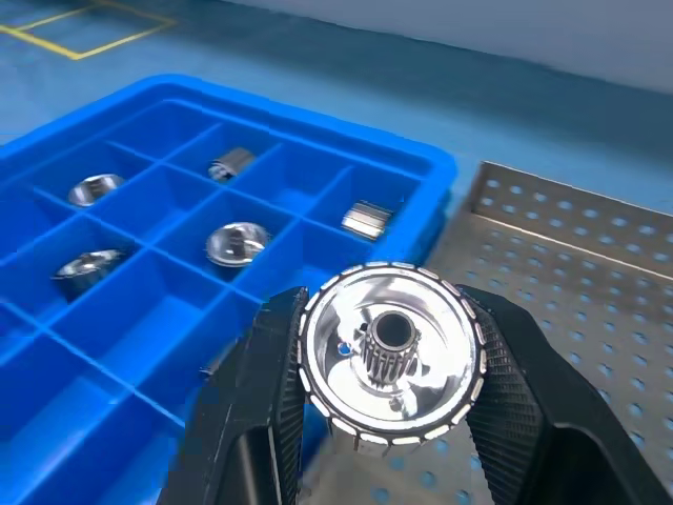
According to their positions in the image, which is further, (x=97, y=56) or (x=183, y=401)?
(x=97, y=56)

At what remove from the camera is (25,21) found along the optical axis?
23.80 inches

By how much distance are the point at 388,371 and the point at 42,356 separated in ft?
0.57

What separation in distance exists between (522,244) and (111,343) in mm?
257

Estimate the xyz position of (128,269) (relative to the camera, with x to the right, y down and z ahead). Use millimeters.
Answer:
(-101, 10, 210)

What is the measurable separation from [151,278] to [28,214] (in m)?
0.10

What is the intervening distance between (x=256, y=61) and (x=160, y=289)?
0.37m

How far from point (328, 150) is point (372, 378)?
211mm

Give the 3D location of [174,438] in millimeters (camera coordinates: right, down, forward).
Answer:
(-67, 81, 179)

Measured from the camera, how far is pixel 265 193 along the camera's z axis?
0.28 meters

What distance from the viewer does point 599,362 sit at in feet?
0.73

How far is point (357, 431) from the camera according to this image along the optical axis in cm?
7.5

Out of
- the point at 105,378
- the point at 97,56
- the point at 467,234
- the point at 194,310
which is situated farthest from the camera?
the point at 97,56

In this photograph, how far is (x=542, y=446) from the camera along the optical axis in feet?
0.20

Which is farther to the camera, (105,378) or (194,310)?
(194,310)

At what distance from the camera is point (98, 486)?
0.540 feet

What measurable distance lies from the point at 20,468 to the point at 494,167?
0.30 m

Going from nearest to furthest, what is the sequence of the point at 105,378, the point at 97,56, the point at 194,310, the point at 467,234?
the point at 105,378
the point at 194,310
the point at 467,234
the point at 97,56

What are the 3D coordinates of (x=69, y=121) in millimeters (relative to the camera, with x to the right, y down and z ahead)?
(-167, -84, 268)

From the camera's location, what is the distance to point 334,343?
0.09 meters

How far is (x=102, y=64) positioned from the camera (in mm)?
506

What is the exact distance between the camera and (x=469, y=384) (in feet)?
0.25

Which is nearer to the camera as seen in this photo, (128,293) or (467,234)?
(128,293)
